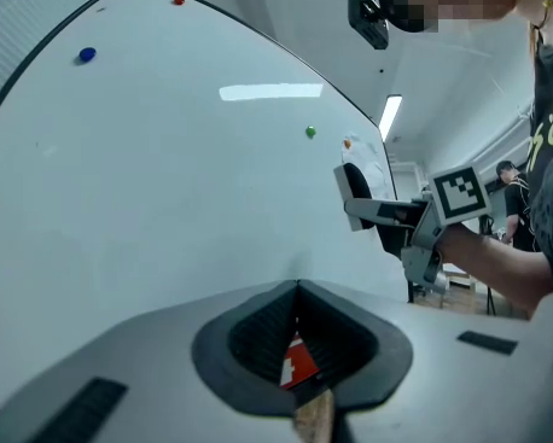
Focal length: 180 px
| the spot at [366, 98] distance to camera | 252.1 cm |
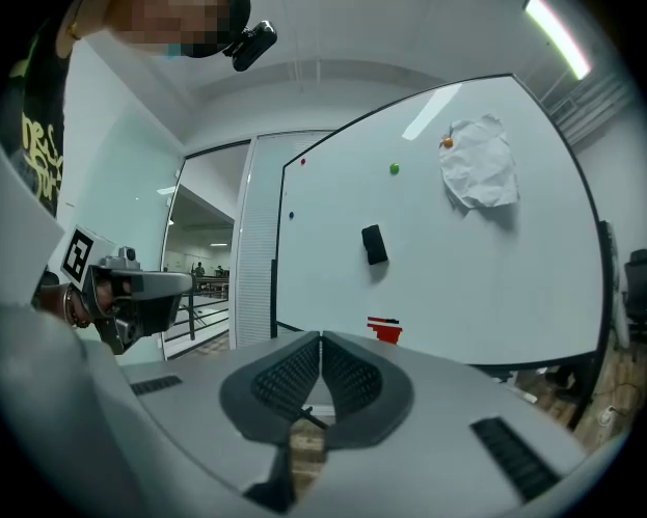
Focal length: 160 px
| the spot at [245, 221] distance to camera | 120.3 cm |
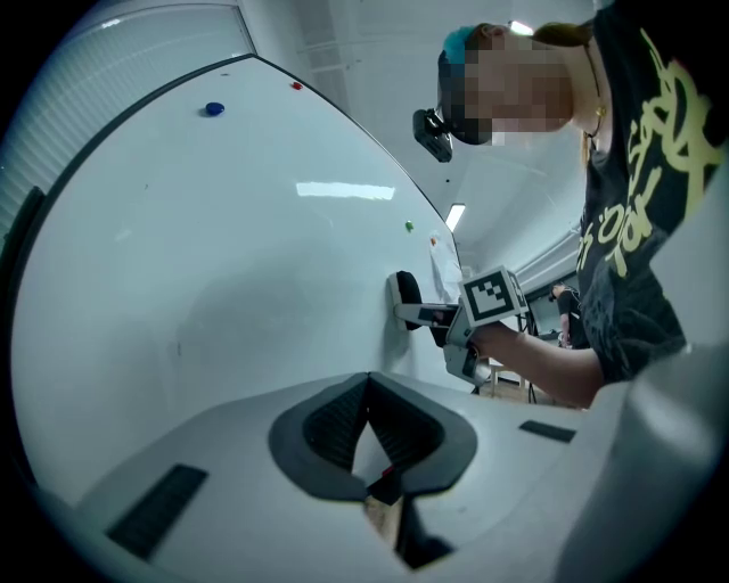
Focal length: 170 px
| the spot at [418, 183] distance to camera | 271.2 cm |
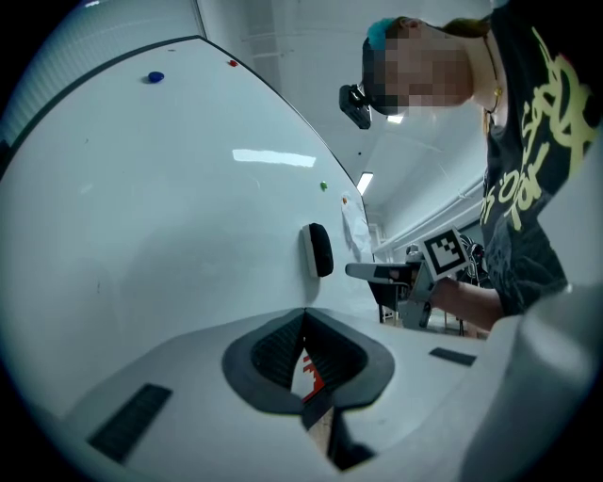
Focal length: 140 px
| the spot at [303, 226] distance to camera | 31.0 cm |
